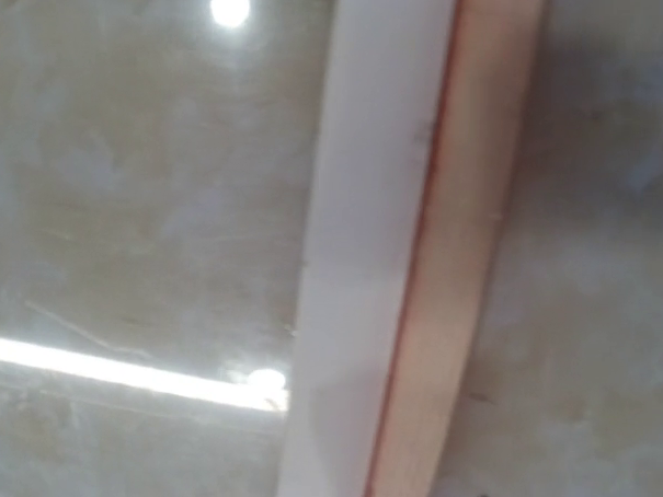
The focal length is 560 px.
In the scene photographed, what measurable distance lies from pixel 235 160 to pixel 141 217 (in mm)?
31

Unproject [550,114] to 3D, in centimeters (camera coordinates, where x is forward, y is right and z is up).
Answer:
(12.4, 5.1, 3.1)

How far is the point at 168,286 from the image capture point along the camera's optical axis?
0.490 ft

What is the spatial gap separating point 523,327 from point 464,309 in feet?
0.062

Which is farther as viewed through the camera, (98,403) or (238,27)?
(98,403)

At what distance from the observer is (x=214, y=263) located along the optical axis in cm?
14.6

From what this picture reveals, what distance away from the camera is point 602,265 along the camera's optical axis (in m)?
0.134

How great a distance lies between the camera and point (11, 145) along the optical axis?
5.57 inches

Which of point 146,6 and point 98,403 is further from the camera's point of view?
point 98,403

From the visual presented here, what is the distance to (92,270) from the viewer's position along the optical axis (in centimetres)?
15.1

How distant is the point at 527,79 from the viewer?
0.389 feet

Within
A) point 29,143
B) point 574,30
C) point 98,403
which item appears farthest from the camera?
point 98,403

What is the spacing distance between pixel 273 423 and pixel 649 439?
4.45 inches

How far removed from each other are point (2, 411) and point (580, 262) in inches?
7.39

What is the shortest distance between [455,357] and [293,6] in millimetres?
96

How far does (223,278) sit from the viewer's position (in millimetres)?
147

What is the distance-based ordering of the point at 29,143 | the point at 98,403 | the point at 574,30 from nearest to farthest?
the point at 574,30 < the point at 29,143 < the point at 98,403

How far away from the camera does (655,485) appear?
0.509ft

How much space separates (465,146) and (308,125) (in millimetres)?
37

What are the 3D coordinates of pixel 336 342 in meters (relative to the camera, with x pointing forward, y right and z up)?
(0.148, 0.001, -0.025)

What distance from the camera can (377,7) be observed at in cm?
12.0

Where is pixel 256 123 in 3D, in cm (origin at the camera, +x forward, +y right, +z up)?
(13.3, -1.8, 3.0)

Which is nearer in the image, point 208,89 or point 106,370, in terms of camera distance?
point 208,89
